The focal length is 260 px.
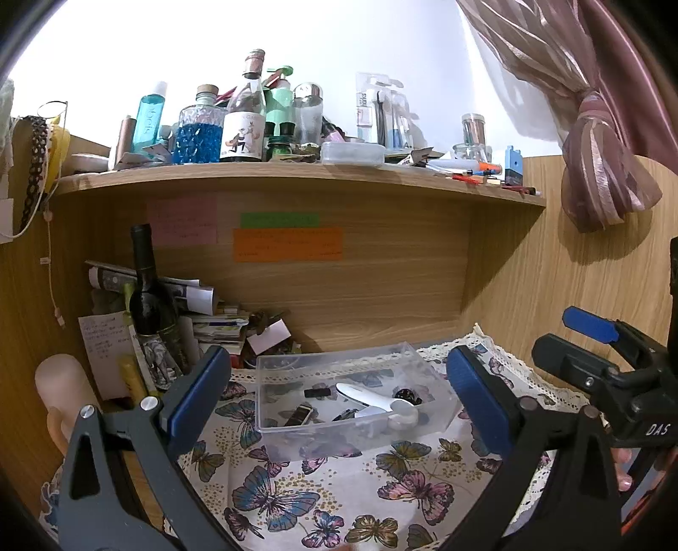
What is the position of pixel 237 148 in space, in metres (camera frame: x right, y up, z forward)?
(-0.111, 0.138, 0.247)

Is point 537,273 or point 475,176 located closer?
point 475,176

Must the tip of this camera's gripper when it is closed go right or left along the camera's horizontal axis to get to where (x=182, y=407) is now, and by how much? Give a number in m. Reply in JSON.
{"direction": "left", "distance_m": 0.050}

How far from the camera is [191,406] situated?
2.69 inches

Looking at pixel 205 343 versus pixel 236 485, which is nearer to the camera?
pixel 236 485

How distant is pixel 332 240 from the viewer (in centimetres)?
49.3

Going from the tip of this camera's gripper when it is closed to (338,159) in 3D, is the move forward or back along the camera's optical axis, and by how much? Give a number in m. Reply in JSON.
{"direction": "forward", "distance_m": 0.105}

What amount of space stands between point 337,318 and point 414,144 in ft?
1.355

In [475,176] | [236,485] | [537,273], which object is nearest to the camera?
[236,485]

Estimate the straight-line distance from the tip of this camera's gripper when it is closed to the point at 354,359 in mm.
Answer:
314

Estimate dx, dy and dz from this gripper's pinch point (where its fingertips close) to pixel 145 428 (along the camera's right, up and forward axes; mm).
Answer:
(-56, -10, -80)

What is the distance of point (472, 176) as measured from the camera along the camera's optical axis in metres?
0.311

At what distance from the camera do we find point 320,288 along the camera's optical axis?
51.0 cm

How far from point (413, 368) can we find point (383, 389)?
66 mm

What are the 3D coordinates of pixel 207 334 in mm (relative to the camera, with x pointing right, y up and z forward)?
(-196, -90, 347)

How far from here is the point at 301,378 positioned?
43.5cm

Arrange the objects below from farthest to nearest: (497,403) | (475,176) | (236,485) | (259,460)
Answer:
1. (475,176)
2. (259,460)
3. (236,485)
4. (497,403)

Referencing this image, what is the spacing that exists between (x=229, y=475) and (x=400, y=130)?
0.615 metres

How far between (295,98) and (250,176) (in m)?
0.192

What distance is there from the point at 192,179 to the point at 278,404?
0.341 meters

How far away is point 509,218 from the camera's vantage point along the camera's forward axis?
17.45 inches

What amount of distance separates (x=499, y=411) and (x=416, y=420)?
27.3 cm

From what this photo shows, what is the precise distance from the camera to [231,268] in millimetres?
455

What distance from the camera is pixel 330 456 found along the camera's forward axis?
274mm

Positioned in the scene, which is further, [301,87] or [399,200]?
[399,200]

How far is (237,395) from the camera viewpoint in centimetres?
36.7

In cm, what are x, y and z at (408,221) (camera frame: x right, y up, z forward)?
(14.5, 11.0, 52.3)
